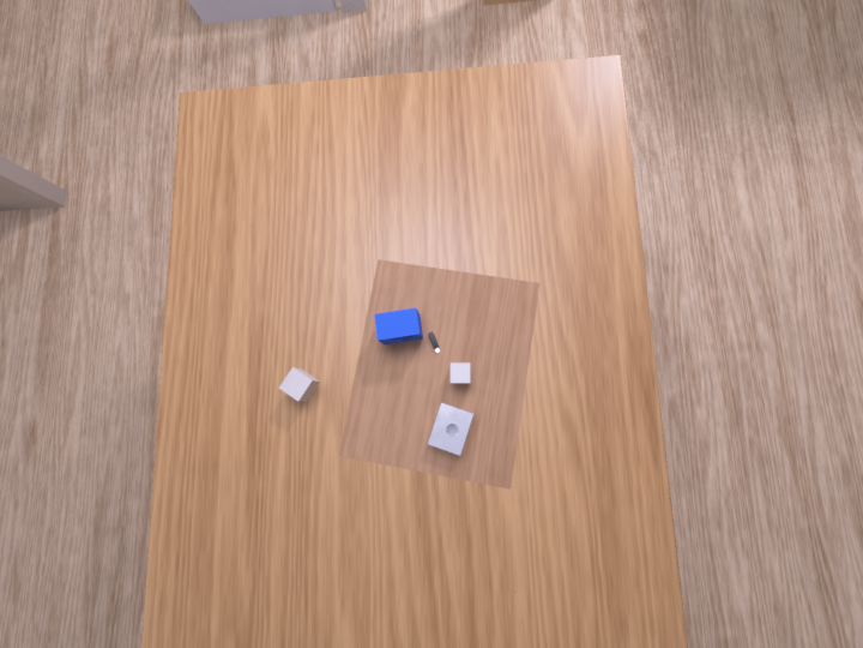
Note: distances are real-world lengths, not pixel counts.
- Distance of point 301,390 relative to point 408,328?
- about 21.0 centimetres
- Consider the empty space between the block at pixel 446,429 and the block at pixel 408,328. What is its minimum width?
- about 11.6 centimetres
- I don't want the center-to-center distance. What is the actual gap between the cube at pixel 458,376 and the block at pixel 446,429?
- about 3.5 centimetres
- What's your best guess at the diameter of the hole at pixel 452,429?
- about 2.1 centimetres
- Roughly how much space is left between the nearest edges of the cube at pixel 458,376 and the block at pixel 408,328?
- about 6.7 centimetres
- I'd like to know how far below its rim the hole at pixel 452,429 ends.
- about 1.5 centimetres
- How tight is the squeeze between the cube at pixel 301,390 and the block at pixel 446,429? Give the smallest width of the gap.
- about 21.7 centimetres
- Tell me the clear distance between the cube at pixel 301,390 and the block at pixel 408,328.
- about 13.1 centimetres
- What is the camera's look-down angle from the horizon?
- about 79 deg
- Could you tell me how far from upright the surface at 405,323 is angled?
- about 90 deg
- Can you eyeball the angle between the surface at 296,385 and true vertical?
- about 90 deg
